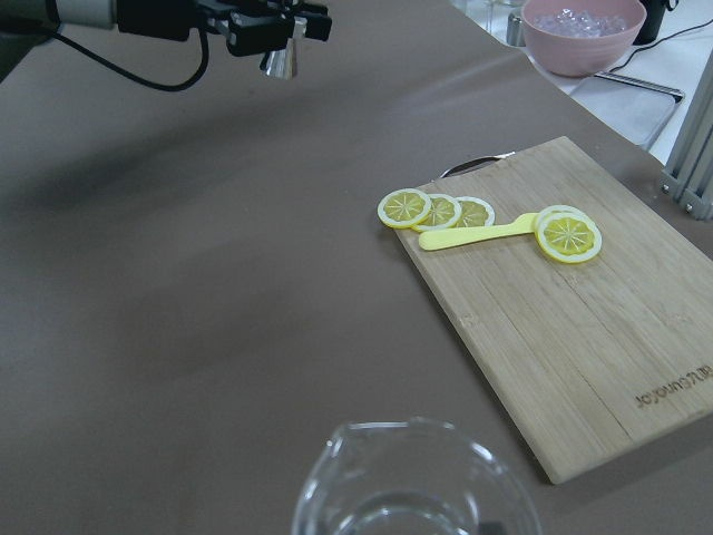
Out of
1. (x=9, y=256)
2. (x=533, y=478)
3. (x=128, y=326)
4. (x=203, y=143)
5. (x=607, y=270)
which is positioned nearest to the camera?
(x=533, y=478)

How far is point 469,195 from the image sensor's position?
0.56m

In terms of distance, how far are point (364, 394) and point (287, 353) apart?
8.3cm

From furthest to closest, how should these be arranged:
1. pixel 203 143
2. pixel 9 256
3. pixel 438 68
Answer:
1. pixel 438 68
2. pixel 203 143
3. pixel 9 256

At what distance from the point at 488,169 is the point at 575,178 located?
0.304ft

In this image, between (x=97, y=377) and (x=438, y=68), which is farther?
(x=438, y=68)

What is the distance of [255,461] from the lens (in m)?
0.41

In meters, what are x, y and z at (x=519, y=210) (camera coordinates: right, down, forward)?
(0.169, -0.058, 0.537)

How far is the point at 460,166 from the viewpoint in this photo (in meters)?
0.61

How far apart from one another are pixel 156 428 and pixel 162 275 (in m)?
0.18

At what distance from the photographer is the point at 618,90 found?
80.9 cm

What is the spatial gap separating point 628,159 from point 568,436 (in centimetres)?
35.6

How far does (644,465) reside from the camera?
1.232 ft

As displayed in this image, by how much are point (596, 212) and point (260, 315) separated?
0.35 metres

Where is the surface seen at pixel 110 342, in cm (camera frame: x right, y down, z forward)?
(-24.1, 7.5, 50.3)

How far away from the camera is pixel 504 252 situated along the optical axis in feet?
1.65

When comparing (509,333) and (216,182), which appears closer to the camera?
(509,333)

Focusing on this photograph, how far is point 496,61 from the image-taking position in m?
0.77

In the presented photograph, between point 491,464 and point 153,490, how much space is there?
26.3cm

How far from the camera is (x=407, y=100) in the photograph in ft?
2.39

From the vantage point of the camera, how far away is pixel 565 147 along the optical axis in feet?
1.95

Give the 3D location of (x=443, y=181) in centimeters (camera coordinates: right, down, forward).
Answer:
(9.7, -9.6, 58.1)

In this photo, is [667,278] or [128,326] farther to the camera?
[128,326]
